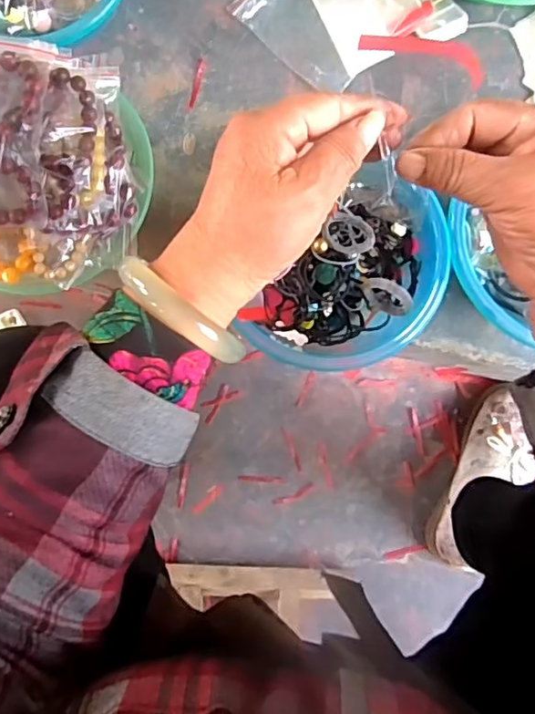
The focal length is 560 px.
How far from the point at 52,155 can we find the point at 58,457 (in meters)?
0.30

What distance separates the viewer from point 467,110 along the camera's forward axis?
26.8 cm

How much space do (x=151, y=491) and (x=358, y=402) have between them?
0.55 m

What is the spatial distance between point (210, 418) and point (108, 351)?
541 millimetres

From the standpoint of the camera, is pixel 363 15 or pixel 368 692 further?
pixel 363 15

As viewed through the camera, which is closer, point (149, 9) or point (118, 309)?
point (118, 309)

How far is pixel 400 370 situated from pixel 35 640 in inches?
24.34

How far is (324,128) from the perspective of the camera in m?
0.25

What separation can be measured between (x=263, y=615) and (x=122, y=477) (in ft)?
0.64

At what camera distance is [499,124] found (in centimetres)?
26.3

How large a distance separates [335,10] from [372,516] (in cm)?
63.0

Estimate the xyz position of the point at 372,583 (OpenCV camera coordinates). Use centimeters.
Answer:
(12.9, 28.2, 80.2)

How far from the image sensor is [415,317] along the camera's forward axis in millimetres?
548

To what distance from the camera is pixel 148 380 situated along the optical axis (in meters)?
0.25

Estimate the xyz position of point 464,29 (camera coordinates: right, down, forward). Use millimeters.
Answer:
(218, -362, 592)

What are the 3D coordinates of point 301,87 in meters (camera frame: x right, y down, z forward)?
(0.039, -0.308, 0.603)

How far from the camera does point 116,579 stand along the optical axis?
0.29 meters

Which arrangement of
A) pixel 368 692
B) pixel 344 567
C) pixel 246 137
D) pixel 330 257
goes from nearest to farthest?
1. pixel 246 137
2. pixel 368 692
3. pixel 330 257
4. pixel 344 567

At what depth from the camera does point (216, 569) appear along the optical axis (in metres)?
0.77

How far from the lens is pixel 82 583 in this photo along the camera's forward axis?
266mm

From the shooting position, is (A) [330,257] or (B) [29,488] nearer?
(B) [29,488]

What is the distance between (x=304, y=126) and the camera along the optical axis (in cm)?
24.2

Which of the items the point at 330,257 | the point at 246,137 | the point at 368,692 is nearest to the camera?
the point at 246,137
